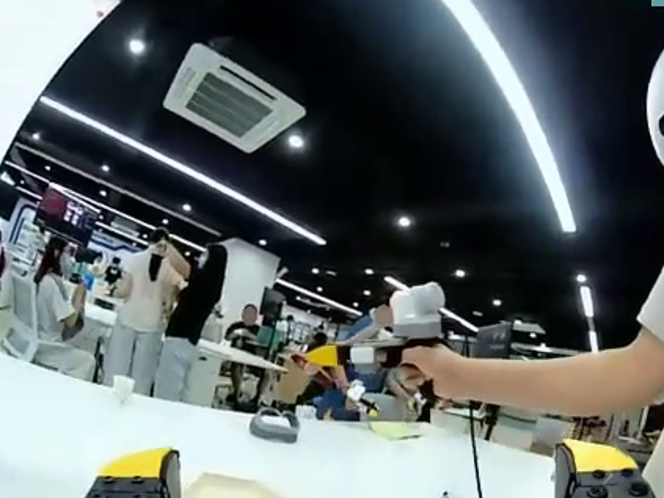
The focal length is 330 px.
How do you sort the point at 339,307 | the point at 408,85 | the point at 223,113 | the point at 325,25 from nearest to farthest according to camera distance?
the point at 325,25
the point at 408,85
the point at 223,113
the point at 339,307

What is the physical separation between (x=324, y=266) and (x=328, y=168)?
8.997ft

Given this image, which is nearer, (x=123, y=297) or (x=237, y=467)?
(x=237, y=467)

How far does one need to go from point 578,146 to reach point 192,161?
12.928 ft

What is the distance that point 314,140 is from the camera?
2940 millimetres

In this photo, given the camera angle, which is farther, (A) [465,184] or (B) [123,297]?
(A) [465,184]

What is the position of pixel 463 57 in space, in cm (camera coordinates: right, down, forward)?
(75.0, -119.1, 165.7)

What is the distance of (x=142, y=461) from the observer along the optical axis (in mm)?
84

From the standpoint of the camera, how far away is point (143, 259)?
2.140 meters

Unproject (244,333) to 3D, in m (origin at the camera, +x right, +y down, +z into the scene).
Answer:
(-1.203, 1.113, 4.282)

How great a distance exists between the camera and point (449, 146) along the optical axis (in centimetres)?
248.8

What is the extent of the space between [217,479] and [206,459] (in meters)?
0.159

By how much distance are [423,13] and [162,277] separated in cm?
233.4

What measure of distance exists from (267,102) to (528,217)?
2.622 meters

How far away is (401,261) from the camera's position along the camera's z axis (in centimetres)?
499.2

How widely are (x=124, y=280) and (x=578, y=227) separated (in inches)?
147.84

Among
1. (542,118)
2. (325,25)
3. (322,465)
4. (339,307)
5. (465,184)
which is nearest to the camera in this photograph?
(322,465)

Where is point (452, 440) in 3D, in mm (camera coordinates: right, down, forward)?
(656, 1040, 1515)

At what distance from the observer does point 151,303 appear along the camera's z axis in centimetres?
209.4

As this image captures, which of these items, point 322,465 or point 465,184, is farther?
point 465,184

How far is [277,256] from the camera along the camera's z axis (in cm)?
614.2

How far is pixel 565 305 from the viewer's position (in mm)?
4390

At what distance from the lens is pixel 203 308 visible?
223.1cm
